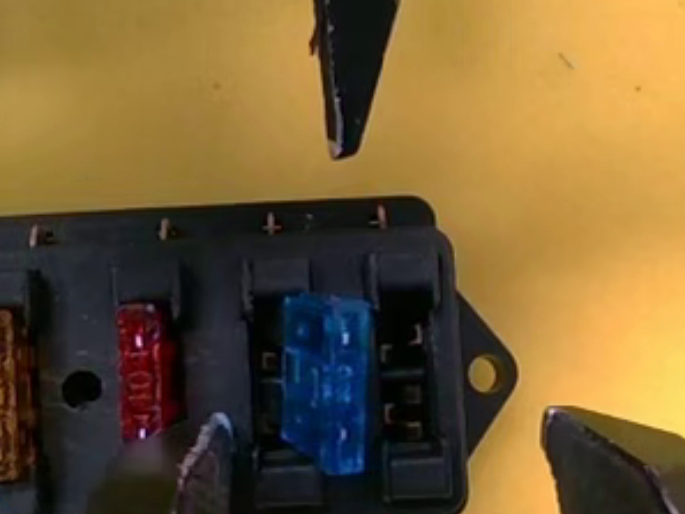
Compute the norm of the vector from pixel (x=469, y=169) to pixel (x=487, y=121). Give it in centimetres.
~0.8 cm
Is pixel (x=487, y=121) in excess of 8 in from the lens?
no
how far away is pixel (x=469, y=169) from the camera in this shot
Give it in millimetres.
Approximately 140 mm.
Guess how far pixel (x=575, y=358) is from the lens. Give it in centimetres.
Looks like 13.7 cm.
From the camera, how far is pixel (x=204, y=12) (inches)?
Somewhere near 5.6 in.
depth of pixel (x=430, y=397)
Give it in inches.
4.4 in or so.
